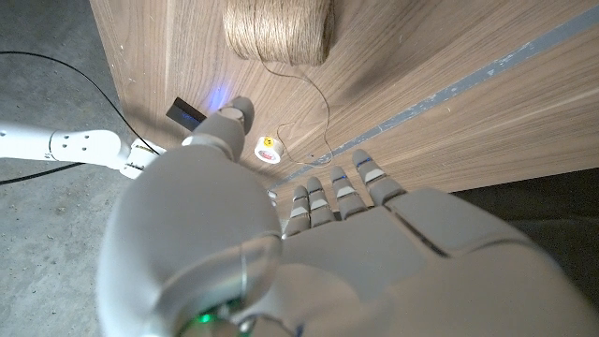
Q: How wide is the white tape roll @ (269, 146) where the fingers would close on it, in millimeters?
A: About 65 mm.
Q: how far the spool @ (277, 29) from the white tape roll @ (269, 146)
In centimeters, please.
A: About 28.4 cm.
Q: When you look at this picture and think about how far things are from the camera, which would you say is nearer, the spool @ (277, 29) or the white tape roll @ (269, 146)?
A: The spool.
